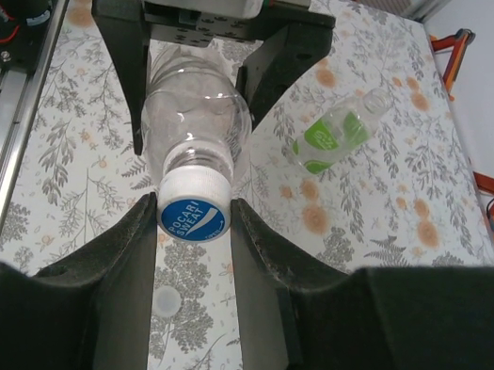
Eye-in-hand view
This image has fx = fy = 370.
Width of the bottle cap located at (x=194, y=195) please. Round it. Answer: 0.03 m
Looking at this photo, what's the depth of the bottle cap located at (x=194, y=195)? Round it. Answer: 0.14 m
